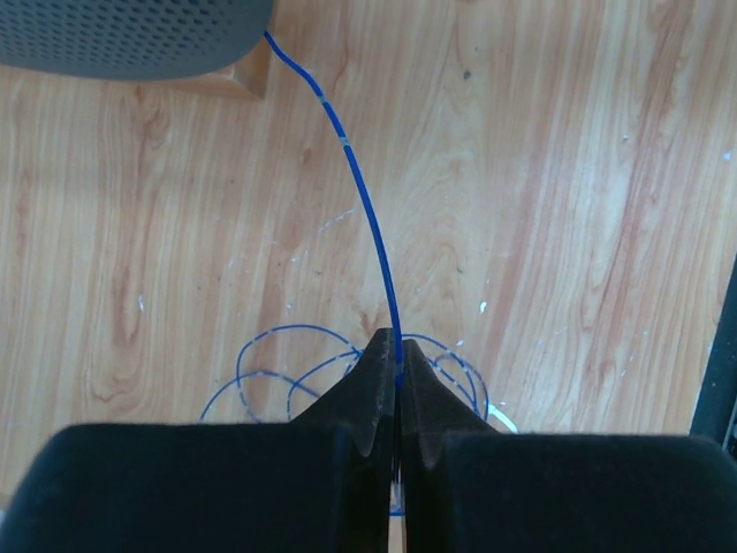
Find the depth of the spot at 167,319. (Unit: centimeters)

approximately 32.9 centimeters

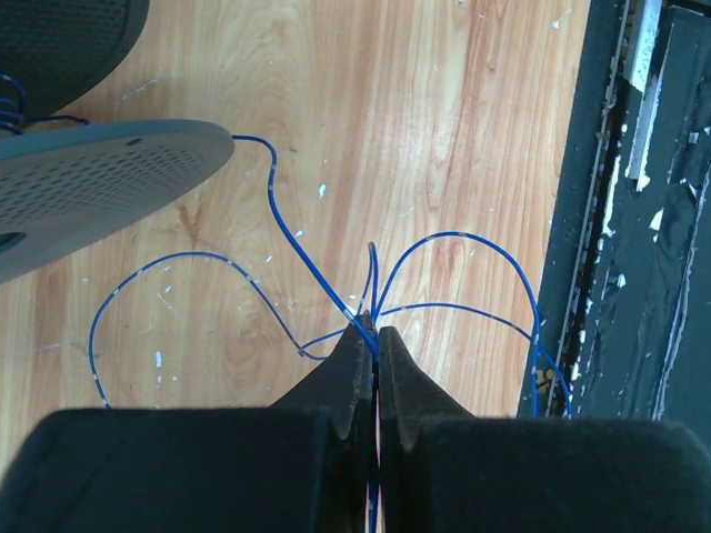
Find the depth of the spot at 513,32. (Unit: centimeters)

approximately 26.6 centimeters

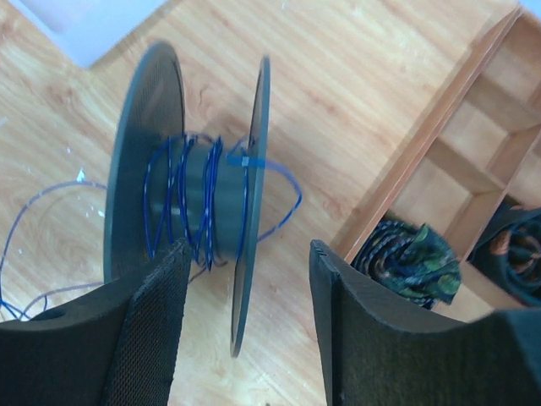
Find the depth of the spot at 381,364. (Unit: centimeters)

approximately 6.2 centimeters

